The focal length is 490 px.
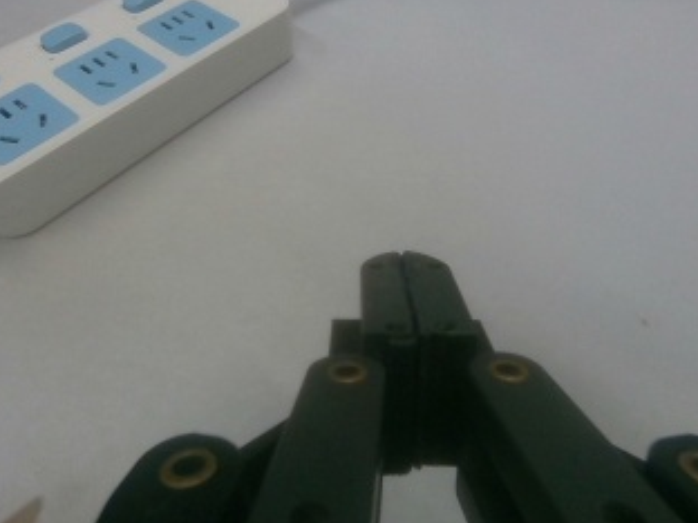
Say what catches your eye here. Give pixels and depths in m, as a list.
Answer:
- power strip [95, 92]: 0.193 m

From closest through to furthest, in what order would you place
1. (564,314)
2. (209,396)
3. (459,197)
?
(209,396) < (564,314) < (459,197)

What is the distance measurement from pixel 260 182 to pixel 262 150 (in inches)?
0.73

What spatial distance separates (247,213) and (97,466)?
103 millimetres

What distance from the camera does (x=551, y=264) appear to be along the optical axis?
192 millimetres

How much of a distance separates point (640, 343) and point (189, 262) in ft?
0.562

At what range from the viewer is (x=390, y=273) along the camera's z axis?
110 millimetres

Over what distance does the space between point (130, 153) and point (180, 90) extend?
3.4 cm

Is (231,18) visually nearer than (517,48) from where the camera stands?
Yes

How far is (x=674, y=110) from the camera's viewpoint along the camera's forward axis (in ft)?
0.804

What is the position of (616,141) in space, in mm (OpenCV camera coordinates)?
(129, -58, 232)

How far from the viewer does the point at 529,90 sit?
0.817 feet

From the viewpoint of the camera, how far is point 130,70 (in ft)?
0.661

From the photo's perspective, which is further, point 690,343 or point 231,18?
point 231,18

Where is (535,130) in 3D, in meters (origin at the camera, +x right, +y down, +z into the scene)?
(0.090, -0.063, 0.233)

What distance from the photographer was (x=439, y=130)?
0.231 metres

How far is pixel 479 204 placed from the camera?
20.7cm

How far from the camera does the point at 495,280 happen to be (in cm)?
18.8
